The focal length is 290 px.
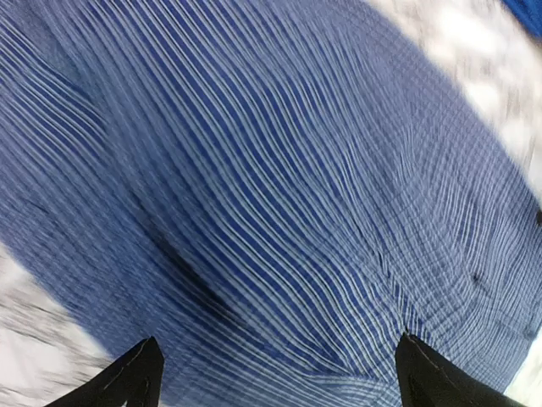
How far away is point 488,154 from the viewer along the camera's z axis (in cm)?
20.8

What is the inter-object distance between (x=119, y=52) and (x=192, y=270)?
0.151 meters

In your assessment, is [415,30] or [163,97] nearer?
[163,97]

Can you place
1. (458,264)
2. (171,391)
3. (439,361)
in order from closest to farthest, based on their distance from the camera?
(439,361)
(171,391)
(458,264)

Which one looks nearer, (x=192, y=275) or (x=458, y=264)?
(x=192, y=275)

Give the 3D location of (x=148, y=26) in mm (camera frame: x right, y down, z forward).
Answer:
(-88, -126, 156)

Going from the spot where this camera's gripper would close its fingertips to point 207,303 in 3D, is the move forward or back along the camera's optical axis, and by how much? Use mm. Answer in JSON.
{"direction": "forward", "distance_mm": 66}

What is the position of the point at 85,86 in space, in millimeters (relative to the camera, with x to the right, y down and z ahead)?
(-126, -80, 147)

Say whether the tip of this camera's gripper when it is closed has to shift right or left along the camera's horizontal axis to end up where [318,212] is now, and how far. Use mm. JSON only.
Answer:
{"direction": "right", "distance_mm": 25}

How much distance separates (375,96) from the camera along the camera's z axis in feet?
0.609

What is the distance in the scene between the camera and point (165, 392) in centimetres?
15.1

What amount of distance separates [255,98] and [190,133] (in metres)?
0.046

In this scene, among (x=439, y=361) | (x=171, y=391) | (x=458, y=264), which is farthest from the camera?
(x=458, y=264)

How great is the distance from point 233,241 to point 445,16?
29.3cm

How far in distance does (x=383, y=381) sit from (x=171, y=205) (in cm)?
19.5

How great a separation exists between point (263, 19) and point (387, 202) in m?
0.155

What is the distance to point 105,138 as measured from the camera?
150 millimetres

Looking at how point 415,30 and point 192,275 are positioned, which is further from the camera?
point 415,30

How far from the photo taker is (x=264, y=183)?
16.8cm

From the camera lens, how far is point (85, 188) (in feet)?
0.482

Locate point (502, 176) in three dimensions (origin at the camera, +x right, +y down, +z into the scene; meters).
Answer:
(0.215, -0.031, 0.211)

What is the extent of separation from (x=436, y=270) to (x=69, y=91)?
0.960 feet

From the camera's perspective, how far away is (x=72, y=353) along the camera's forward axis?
14.0 cm

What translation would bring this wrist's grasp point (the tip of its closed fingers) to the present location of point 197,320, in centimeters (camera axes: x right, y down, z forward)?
(-4.8, 1.4, 6.5)

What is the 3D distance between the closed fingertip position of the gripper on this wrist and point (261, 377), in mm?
90

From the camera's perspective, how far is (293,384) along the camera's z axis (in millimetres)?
167

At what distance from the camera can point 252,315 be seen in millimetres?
164
